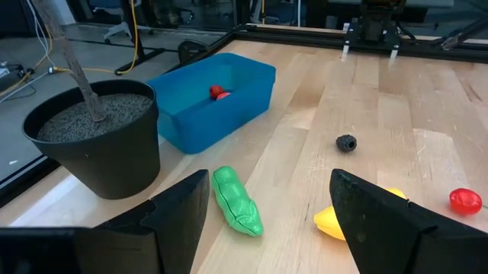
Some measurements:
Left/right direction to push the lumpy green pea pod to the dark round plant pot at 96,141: left.
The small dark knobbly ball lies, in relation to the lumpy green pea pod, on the right side of it in the image.
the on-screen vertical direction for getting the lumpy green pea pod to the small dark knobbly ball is up
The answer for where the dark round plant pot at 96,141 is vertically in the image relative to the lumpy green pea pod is up.
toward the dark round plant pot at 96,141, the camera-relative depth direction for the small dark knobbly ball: closer
